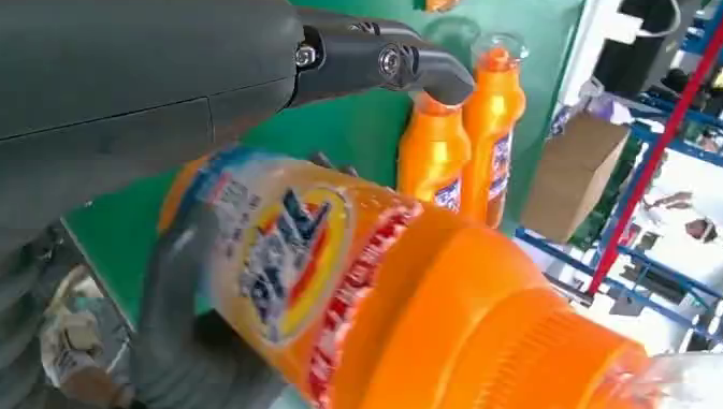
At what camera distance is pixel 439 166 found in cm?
44.2

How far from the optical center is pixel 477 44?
0.484 metres

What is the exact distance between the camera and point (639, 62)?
812 millimetres

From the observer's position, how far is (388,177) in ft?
1.586

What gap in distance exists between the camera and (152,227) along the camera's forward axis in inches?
11.63

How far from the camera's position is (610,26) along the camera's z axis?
715 mm

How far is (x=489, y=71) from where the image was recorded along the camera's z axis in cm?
47.6
